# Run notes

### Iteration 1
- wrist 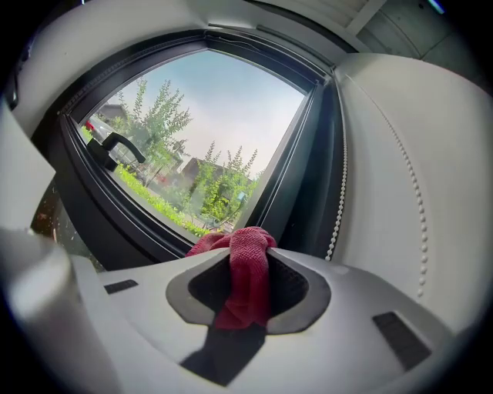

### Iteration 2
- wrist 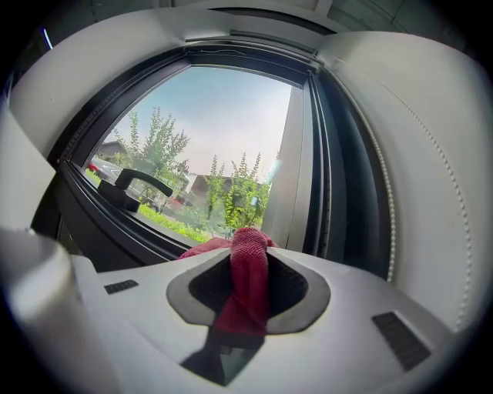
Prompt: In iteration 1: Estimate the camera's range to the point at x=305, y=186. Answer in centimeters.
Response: approximately 15.5 centimetres

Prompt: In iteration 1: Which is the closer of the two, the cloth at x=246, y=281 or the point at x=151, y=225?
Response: the cloth at x=246, y=281

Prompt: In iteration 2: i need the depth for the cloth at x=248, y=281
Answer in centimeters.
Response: approximately 7.5 centimetres

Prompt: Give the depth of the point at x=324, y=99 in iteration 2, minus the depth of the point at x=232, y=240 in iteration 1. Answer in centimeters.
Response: 13.0 centimetres

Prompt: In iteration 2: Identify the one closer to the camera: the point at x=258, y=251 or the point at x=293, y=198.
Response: the point at x=258, y=251

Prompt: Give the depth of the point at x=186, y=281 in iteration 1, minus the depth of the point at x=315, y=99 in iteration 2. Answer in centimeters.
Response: -20.1 centimetres

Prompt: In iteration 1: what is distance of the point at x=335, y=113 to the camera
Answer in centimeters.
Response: approximately 20.0 centimetres

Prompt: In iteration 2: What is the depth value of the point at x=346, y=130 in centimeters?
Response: approximately 16.1 centimetres

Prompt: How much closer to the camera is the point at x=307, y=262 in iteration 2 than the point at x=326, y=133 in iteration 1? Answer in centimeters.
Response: 11.3 centimetres

